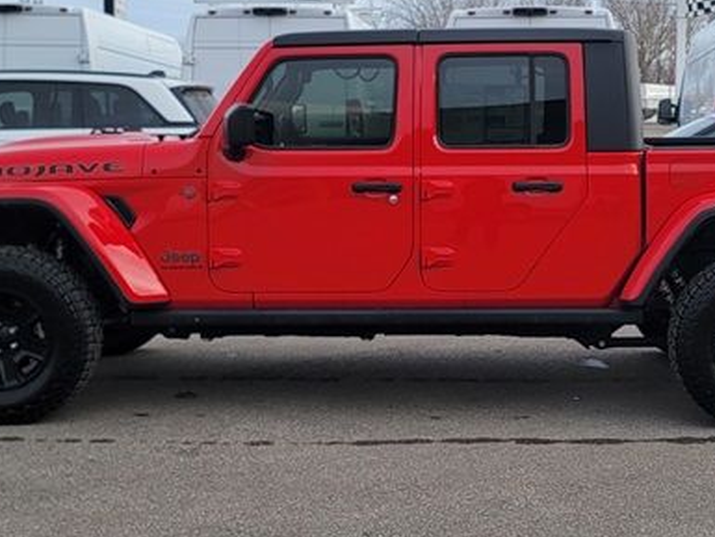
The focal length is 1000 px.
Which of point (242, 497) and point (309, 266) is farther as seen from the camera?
point (309, 266)

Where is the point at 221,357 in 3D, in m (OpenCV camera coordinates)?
(-0.89, 0.58, 6.72)

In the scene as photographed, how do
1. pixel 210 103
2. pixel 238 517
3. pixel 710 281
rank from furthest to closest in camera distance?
1. pixel 210 103
2. pixel 710 281
3. pixel 238 517

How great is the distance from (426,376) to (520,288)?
1319mm

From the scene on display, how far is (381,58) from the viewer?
16.5ft

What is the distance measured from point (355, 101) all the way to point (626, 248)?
1.55 m

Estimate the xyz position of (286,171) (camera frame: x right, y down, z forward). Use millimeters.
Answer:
(-349, -483, 4996)

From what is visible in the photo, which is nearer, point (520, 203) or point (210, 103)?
point (520, 203)

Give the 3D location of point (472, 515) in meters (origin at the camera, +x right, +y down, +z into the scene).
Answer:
(0.45, 0.95, 3.89)

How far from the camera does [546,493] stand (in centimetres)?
408

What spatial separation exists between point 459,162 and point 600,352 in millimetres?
2264

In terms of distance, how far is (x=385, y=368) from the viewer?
6250 mm

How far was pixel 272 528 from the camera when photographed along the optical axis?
12.6ft

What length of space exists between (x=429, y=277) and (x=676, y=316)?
122 centimetres

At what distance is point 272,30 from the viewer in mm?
12338

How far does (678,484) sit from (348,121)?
92.2 inches

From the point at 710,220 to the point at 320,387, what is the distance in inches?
95.4

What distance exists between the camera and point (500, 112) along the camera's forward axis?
4939 mm

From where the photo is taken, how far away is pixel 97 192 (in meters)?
5.18

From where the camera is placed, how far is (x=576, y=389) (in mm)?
5659

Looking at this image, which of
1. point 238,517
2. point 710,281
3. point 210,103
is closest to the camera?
point 238,517

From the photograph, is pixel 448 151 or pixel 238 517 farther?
pixel 448 151

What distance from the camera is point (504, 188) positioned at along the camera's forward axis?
4.83 meters
